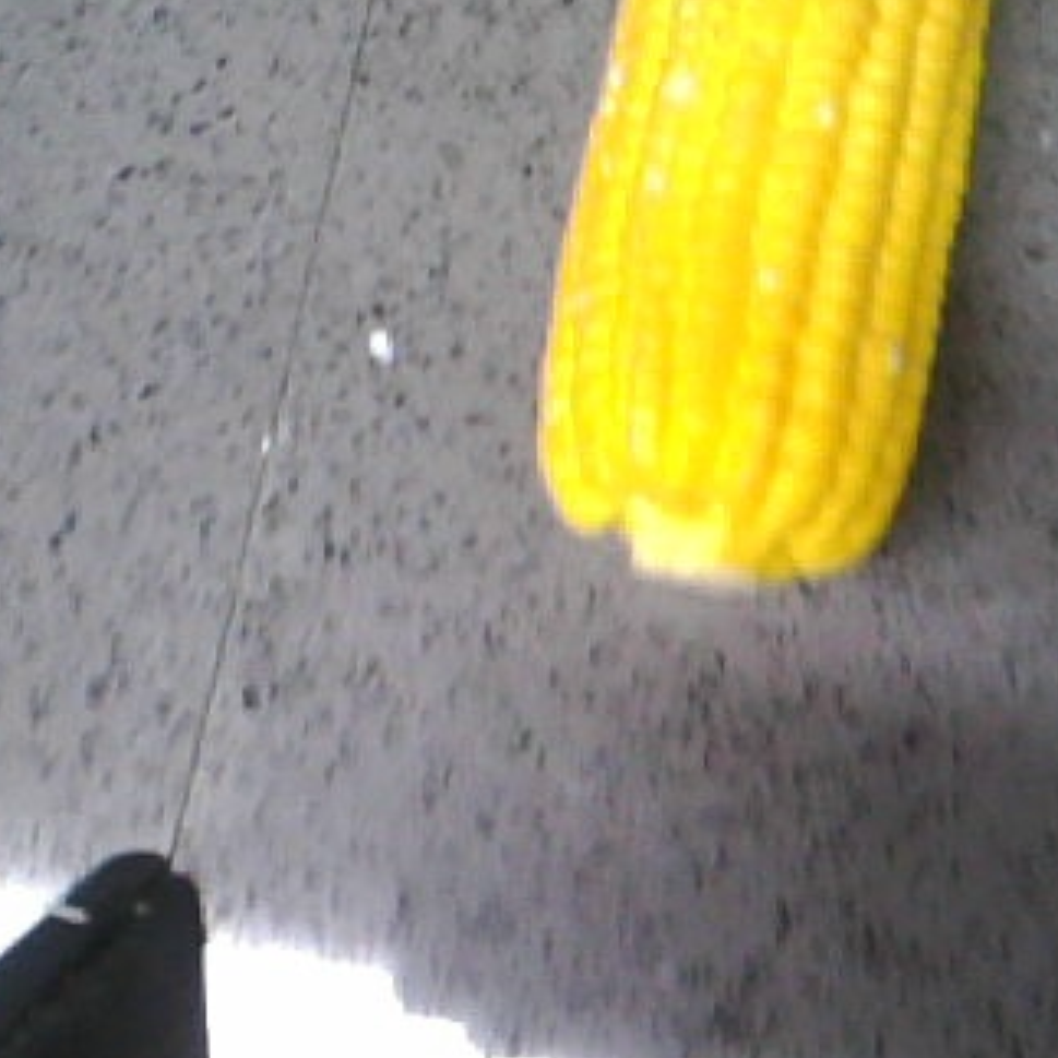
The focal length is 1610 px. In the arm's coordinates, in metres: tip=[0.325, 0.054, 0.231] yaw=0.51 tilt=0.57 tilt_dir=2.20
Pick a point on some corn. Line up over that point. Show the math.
Corn: pixel (777, 162)
Where the gripper would land: (722, 907)
Error right in the picture ≈ 0.011 m
Error up in the picture ≈ 0.091 m
Picture right, in the arm's axes = (cos(yaw), sin(yaw)) = (cos(0.51), sin(0.51)) = (0.873, 0.488)
Picture up, in the arm's axes = (-sin(yaw), cos(yaw)) = (-0.488, 0.873)
Move = error right × picture right + error up × picture up = 0.011 × (0.873, 0.488) + 0.091 × (-0.488, 0.873) = (-0.035, 0.085) m
New position = tip + move = (0.325, 0.054) + (-0.035, 0.085) = (0.290, 0.139) m
Length of the move = √((-0.035)² + 0.085²) = 0.092 m
Lined up before the move (within 0.02 m)? 0.092 ≥ 0.02, so no
